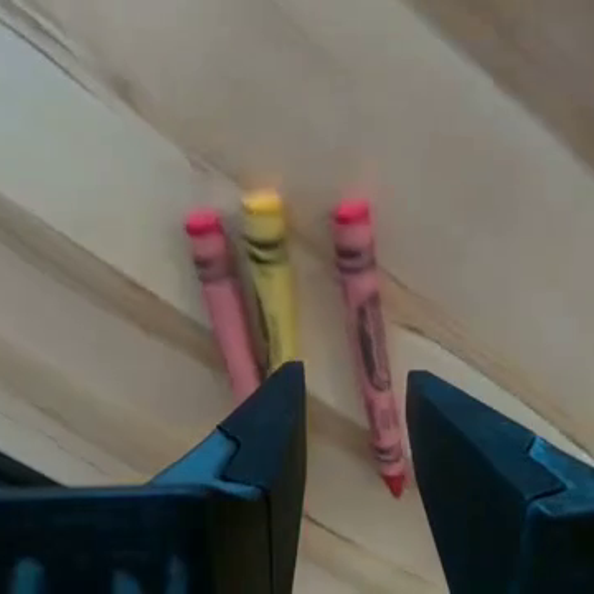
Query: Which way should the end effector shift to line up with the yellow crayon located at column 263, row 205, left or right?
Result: Left
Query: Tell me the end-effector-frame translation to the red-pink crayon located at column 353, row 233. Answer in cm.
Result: Left: 0.3 centimeters, then up: 2.8 centimeters, then forward: 1.9 centimeters
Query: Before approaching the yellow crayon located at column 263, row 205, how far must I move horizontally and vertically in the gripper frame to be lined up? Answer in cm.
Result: Left: 2.3 centimeters, then up: 3.3 centimeters
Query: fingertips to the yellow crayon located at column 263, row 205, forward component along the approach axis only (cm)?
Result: 2.1 centimeters
